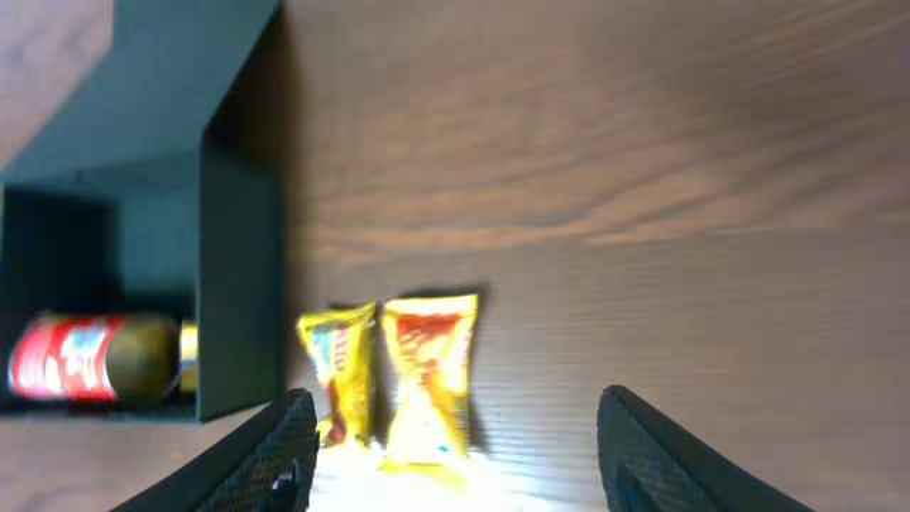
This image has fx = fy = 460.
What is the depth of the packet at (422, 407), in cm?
29.2
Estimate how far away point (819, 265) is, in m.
0.262
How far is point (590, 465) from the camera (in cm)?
28.6
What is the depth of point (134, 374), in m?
0.338
